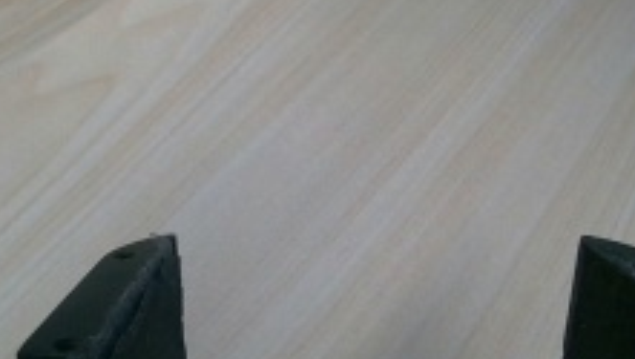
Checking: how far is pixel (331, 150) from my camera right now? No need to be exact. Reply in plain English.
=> Pixel (331, 150) sits about 0.19 metres away.
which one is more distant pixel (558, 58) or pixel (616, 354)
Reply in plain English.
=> Pixel (558, 58) is farther.
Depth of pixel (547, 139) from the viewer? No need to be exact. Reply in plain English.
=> 0.19 metres, roughly.
